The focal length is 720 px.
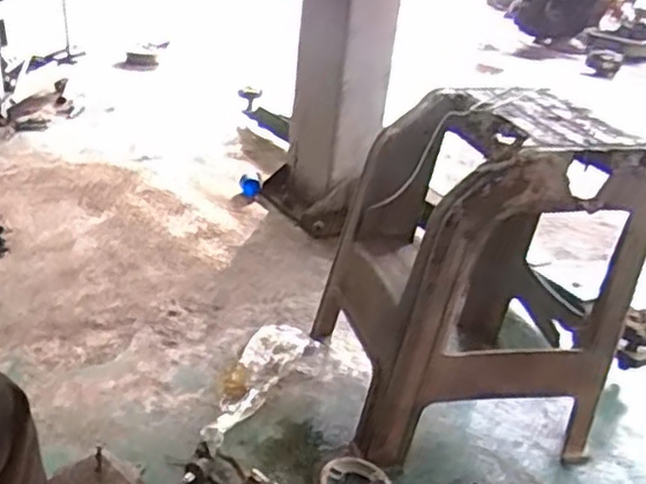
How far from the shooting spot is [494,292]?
180.6cm

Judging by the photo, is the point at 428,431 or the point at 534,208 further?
the point at 428,431

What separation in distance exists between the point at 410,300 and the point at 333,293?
11.10 inches

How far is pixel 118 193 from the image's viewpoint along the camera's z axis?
2.272 m

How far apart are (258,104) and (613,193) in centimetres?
184.8

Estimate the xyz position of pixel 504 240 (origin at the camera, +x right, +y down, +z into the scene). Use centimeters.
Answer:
(40.7, 0.5, 172.7)

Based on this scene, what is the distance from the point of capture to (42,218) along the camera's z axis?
208.0cm

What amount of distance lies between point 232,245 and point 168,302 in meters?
0.374

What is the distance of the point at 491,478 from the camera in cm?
135.7

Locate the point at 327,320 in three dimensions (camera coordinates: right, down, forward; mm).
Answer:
(4, 179, 1598)

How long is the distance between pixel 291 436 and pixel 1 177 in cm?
147.6

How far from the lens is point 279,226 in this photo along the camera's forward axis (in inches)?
85.85

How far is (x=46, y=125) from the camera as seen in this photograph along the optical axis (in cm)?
267.0

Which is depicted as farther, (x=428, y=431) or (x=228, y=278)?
(x=228, y=278)

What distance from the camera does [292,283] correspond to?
1.903 metres

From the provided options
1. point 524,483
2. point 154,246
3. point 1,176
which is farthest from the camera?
point 1,176

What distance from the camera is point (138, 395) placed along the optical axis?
4.648 ft

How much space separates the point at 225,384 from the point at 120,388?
219 mm

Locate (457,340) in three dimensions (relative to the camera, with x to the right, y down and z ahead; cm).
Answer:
(33.5, 25.9, 188.7)

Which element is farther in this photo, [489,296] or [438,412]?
[489,296]

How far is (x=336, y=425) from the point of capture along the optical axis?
4.725 ft

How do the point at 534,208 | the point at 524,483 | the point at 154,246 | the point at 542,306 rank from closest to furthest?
the point at 534,208, the point at 524,483, the point at 542,306, the point at 154,246

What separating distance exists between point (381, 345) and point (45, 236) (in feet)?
3.753
